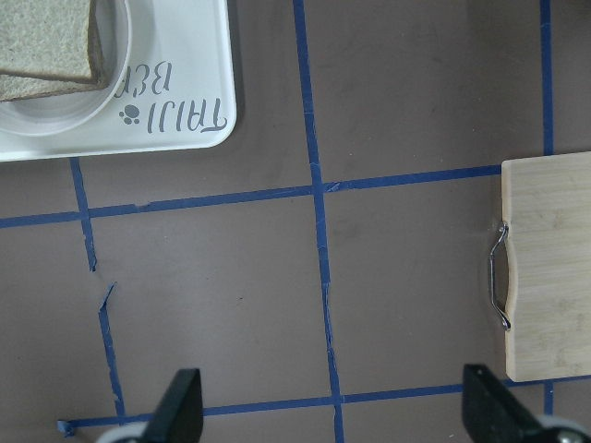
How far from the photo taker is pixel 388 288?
460 mm

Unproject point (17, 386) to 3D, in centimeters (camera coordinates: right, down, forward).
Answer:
(-31.5, 18.5, 47.9)

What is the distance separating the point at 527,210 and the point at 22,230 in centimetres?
51.9

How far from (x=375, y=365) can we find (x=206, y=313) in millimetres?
194

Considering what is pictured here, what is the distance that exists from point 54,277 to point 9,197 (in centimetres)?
9.4

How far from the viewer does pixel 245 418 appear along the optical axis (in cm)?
48.7

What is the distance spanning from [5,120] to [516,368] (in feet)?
1.941

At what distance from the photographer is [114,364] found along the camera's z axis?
474 mm

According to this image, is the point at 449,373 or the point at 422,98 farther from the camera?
the point at 449,373

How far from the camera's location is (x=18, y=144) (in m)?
0.436

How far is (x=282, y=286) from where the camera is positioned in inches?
18.14

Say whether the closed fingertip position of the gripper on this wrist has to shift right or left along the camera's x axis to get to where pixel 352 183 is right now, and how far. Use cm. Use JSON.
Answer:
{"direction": "right", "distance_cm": 4.5}

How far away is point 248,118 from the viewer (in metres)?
0.432

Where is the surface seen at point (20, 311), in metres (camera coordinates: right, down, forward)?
(-0.299, 0.097, 0.463)

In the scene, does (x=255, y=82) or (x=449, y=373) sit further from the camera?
(x=449, y=373)

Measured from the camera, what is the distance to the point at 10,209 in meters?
0.446

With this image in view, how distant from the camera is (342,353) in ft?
1.552

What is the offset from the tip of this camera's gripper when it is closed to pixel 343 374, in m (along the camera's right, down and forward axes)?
(0.039, 0.112, 0.317)

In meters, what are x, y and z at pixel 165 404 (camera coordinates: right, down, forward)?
(-0.037, 0.052, 0.121)

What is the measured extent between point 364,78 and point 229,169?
0.162 m

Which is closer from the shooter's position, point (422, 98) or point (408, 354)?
point (422, 98)

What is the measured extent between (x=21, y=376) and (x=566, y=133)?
638mm

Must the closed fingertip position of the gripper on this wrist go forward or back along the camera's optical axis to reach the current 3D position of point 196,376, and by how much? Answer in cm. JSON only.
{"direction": "back", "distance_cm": 1.8}

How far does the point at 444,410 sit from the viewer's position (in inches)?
19.01

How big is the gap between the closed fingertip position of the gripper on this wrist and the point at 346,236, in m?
0.297
